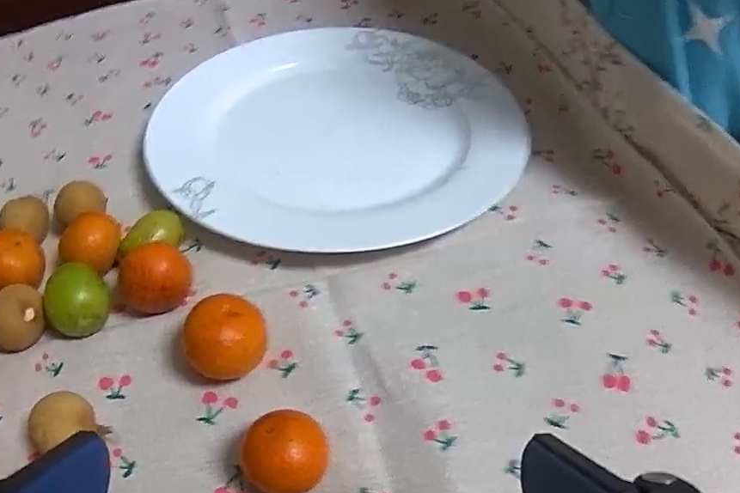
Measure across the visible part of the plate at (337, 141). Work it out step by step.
Physical span: about 20.7 cm
Edge pixels: (143, 140), (531, 140)
Span in the image = 531 - 143 = 388 px
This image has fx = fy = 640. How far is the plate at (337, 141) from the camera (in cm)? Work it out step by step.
Depth = focal length * physical span / span in the image = 640 * 20.7 / 388 = 34.1 cm
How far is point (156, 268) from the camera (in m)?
0.255
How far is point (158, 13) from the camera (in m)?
0.461
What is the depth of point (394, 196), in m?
0.304
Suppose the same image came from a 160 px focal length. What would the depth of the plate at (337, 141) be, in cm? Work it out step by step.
Depth = focal length * physical span / span in the image = 160 * 20.7 / 388 = 8.5 cm
